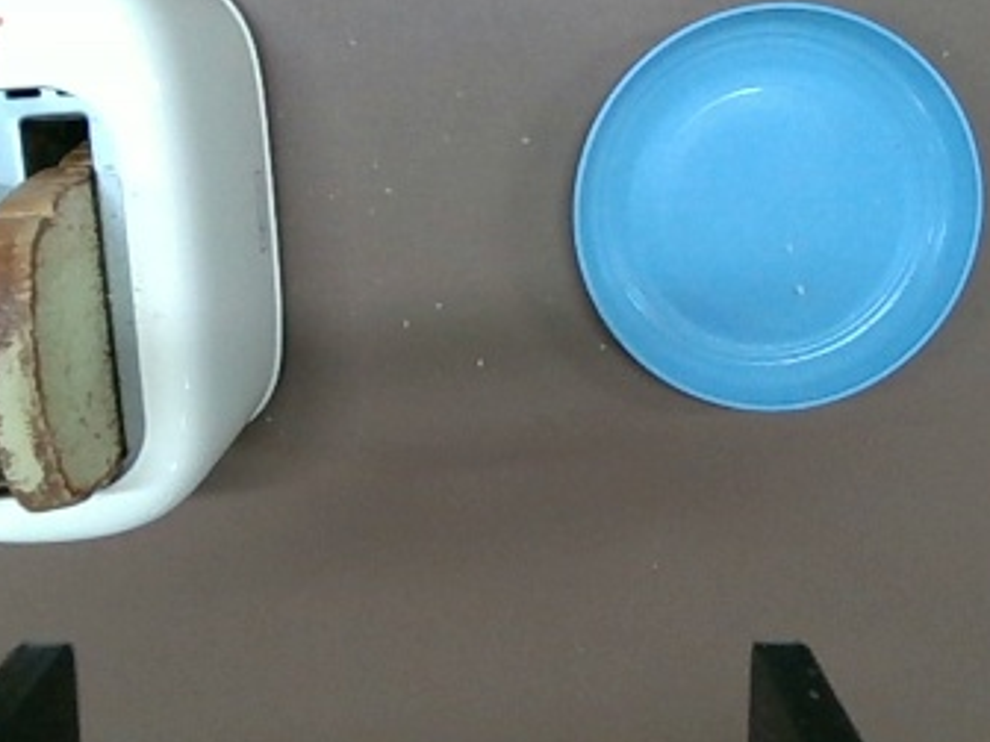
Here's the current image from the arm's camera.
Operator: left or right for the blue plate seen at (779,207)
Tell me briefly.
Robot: Right, no doubt.
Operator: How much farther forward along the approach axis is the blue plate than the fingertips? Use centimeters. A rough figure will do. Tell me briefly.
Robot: Looks like 41 centimeters.
